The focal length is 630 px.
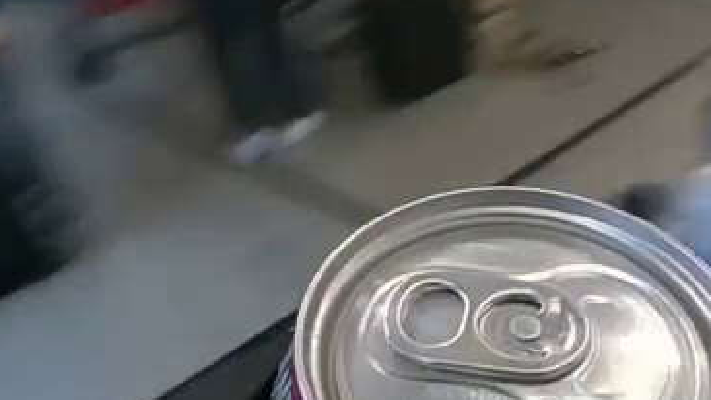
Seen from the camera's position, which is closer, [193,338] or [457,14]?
[193,338]

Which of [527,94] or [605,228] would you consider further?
[527,94]

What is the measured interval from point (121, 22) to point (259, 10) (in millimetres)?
1331

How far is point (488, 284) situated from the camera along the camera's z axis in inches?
3.16

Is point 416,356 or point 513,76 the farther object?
point 513,76

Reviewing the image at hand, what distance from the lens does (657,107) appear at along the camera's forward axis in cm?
295.9

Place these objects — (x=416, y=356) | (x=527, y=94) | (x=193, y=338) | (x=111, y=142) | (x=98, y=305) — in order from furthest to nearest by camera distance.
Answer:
(x=111, y=142) → (x=527, y=94) → (x=98, y=305) → (x=193, y=338) → (x=416, y=356)

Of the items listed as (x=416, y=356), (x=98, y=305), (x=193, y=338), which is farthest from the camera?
(x=98, y=305)

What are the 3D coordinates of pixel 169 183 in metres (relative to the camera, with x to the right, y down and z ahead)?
(-0.899, -0.072, 3.303)

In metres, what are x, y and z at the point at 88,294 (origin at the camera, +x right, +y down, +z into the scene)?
(-0.990, 0.362, 2.513)

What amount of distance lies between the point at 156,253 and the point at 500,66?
2.304 m

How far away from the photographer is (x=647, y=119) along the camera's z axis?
285.7 cm

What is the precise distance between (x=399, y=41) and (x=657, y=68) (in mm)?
1430

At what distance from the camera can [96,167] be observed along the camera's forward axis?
3.661m

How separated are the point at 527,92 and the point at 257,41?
1.465m

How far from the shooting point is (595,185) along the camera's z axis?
2.451 meters

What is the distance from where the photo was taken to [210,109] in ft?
13.557

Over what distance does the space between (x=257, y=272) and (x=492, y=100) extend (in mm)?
1757

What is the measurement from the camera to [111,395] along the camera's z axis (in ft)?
6.405

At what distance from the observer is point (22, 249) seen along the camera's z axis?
8.530 feet

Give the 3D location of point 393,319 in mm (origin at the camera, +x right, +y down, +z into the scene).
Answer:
(5, 15, 77)

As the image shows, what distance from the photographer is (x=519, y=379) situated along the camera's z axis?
0.070 m

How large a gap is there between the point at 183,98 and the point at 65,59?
702mm
